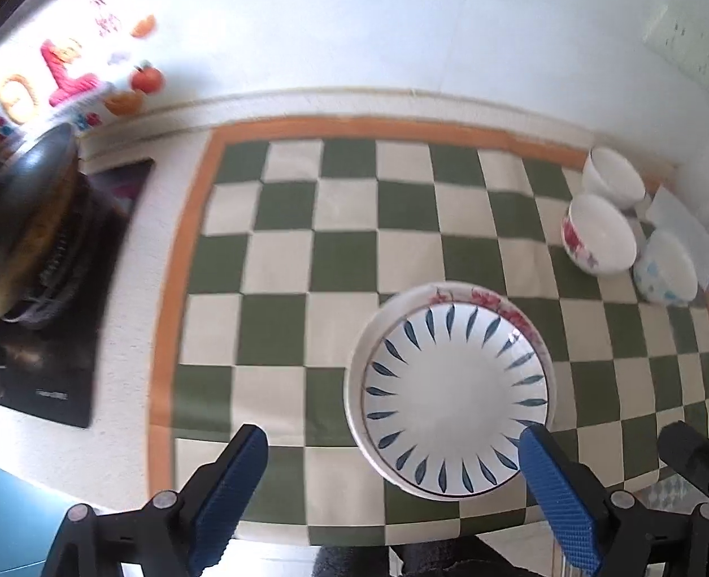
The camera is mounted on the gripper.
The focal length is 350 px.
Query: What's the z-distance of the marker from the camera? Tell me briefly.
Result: No marker in view, so I can't say.
Query: Is the blue-leaf plate nearer than 53 cm to the camera or not?
Result: yes
Query: Say the depth of the rose-rimmed plate. Use a full sentence.
Result: The camera sees the rose-rimmed plate at a depth of 30.7 cm.
